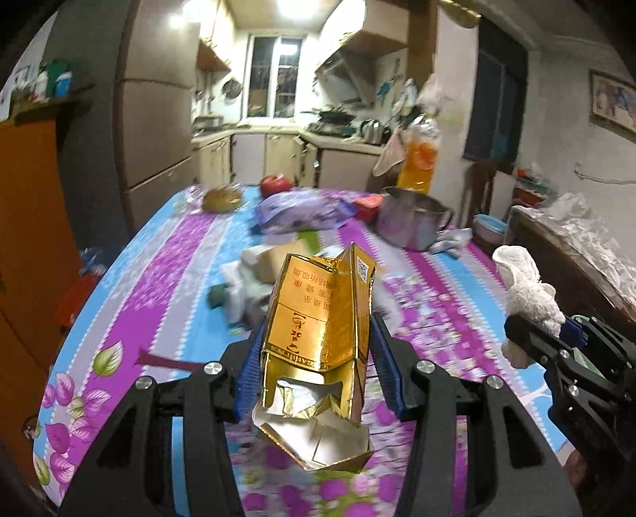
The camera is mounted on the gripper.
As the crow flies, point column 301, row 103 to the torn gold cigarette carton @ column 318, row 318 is 3552 mm.
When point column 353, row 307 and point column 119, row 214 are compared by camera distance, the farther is point column 119, row 214.
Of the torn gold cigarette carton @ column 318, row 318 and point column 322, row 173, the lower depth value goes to the torn gold cigarette carton @ column 318, row 318.
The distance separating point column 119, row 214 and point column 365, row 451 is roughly 870 mm.
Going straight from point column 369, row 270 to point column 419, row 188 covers 533 mm.
